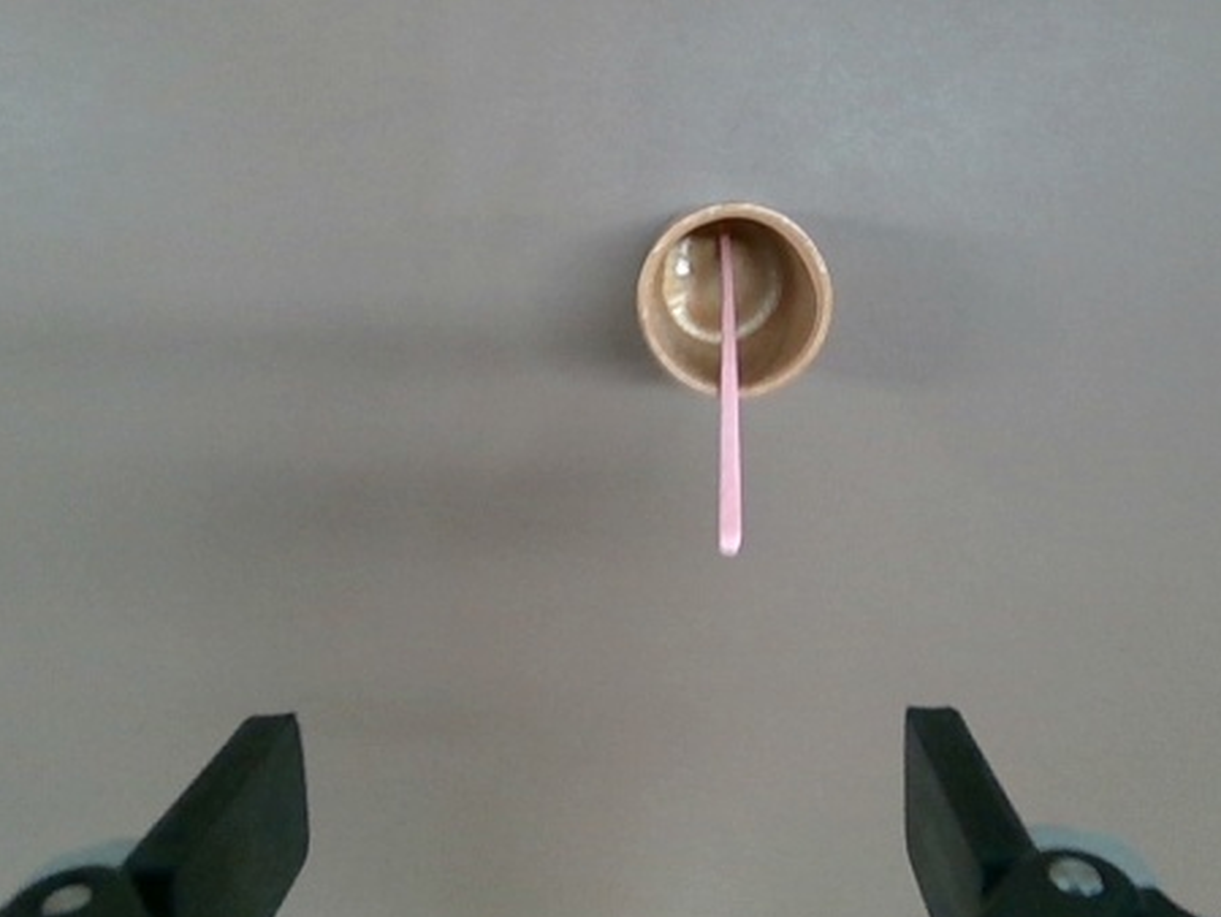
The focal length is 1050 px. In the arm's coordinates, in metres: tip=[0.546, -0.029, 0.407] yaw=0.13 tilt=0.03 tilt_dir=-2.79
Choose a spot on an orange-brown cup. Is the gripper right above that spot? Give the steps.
Orange-brown cup: pixel (682, 297)
Spot straight below the gripper: (665, 367)
Error right in the image: about 0.010 m
Error up in the image: about 0.038 m
Image right, in the arm's axes = (cos(yaw), sin(yaw)) = (cos(0.13), sin(0.13)) = (0.992, 0.130)
Image up, in the arm's axes = (-sin(yaw), cos(yaw)) = (-0.130, 0.992)
Move = error right * image right + error up * image up = 0.010 * (0.992, 0.130) + 0.038 * (-0.130, 0.992) = (0.005, 0.039) m
Goal = tip + move = (0.546, -0.029) + (0.005, 0.039) = (0.551, 0.010) m
Length of the move = sqrt(0.005^2 + 0.039^2) = 0.039 m
Lined up (within 0.02 m)? 0.039 >= 0.02, so no
